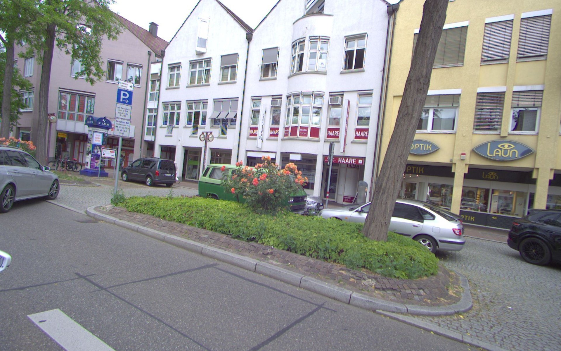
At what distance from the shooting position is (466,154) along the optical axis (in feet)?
47.4

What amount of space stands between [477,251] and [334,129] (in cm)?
1076

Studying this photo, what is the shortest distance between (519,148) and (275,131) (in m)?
13.7

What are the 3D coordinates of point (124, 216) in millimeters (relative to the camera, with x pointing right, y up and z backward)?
(-4054, -813, -7451)

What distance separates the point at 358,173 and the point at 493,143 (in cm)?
831

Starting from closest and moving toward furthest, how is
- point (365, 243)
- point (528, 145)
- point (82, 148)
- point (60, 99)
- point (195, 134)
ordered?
1. point (365, 243)
2. point (528, 145)
3. point (195, 134)
4. point (60, 99)
5. point (82, 148)

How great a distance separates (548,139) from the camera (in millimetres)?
12931

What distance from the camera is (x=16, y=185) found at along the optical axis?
6.93m

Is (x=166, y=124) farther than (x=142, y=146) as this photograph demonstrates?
No

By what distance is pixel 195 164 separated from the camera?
28.2m

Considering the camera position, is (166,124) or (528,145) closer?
(528,145)

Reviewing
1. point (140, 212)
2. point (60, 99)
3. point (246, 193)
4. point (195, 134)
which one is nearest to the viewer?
point (246, 193)

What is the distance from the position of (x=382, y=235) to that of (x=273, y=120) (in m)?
16.2

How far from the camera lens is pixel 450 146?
49.1ft

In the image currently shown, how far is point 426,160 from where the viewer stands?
15.5 meters

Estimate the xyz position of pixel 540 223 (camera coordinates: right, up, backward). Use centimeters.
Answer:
(777, -117, -865)

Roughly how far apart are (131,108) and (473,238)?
13.9m

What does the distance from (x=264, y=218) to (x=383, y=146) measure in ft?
40.0

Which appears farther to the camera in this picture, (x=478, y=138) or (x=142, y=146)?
(x=142, y=146)

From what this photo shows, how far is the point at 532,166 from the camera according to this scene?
13254 mm

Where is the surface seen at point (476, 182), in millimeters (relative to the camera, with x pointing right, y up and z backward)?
(11060, 29, -16343)

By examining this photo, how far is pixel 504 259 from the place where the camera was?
8897 mm

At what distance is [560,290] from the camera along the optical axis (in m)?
6.48
